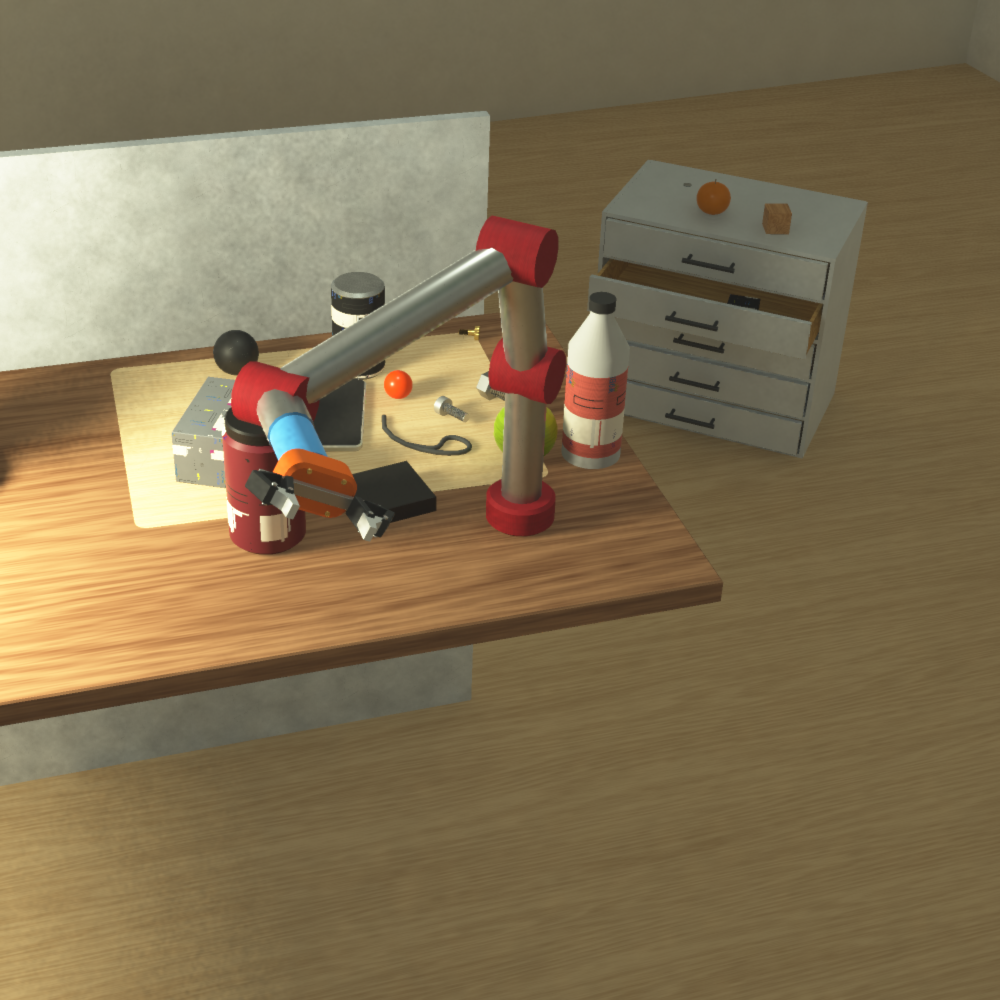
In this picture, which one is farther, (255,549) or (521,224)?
(255,549)

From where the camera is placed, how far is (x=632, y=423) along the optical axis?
3.79 metres

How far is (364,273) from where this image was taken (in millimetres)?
2041

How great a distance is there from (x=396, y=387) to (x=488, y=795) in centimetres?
101.5

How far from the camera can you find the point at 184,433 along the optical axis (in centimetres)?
182.6

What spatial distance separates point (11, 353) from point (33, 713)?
903 mm

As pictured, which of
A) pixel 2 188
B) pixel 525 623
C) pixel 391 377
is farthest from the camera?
pixel 2 188

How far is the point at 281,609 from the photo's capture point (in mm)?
1684

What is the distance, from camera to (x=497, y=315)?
7.283ft

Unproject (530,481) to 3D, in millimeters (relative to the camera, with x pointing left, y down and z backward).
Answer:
(-33, -20, -1778)

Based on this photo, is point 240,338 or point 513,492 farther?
point 240,338

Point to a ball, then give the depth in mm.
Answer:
(398, 384), 2008 mm

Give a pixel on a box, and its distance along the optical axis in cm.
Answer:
[396,490], 183.1 cm

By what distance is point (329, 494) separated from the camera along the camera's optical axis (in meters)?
1.42

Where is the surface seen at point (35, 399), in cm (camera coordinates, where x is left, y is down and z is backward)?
(56.7, -12.3, -200.2)

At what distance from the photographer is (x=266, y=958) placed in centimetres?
249.0

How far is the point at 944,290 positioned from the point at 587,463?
9.062 ft

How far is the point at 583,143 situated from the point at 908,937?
3.17 meters

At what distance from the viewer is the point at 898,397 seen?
3.93 metres
